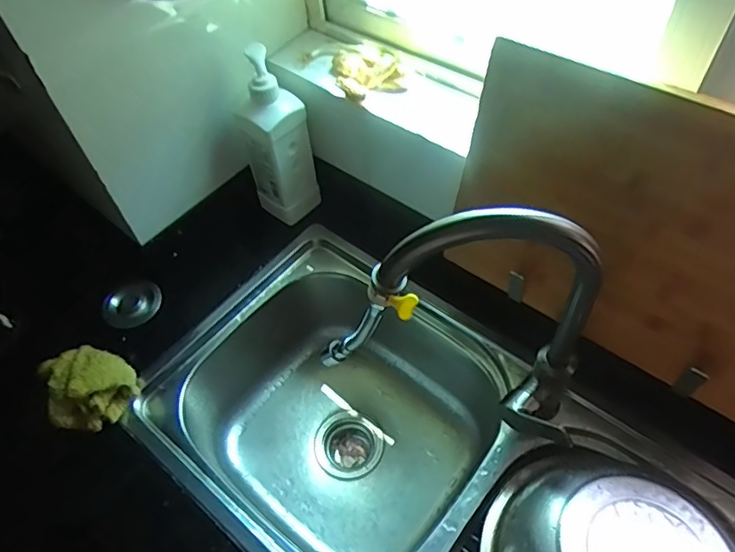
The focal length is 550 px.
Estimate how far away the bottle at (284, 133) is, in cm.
82.2
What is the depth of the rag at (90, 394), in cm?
75.5
